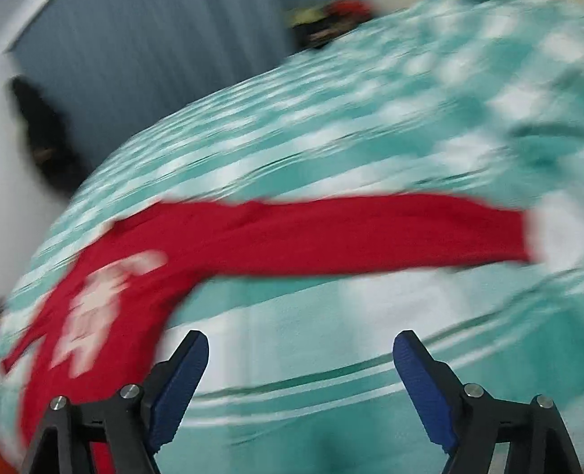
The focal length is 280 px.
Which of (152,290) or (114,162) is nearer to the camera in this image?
(152,290)

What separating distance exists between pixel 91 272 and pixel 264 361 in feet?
1.299

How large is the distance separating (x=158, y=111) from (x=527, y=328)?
265.2 cm

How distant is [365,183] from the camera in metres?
0.332

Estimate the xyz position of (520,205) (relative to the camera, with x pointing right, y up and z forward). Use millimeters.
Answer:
(237, 38, 215)

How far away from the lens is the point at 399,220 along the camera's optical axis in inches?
10.44

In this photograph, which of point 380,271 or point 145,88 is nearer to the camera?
point 380,271

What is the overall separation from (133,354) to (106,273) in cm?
21.7

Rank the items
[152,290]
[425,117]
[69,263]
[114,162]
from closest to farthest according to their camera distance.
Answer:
[152,290] < [425,117] < [69,263] < [114,162]

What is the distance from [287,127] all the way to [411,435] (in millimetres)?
566

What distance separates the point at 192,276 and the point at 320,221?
0.159m

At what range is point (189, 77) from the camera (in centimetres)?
195.2

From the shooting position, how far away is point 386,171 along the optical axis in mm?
335

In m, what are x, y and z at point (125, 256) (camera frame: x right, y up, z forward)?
(-0.276, -0.027, 0.399)

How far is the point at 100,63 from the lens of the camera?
1642 mm

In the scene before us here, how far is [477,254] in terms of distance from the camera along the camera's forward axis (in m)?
0.200

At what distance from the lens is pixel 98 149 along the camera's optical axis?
2151mm

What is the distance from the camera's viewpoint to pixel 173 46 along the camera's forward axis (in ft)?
5.727

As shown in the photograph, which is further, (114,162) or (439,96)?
(114,162)

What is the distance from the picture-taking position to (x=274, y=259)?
0.279 meters

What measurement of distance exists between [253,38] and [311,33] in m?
0.450

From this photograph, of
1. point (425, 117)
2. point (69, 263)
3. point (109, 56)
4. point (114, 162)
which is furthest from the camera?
point (109, 56)

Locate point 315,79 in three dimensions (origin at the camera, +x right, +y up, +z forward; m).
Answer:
(0.076, 0.527, 0.815)
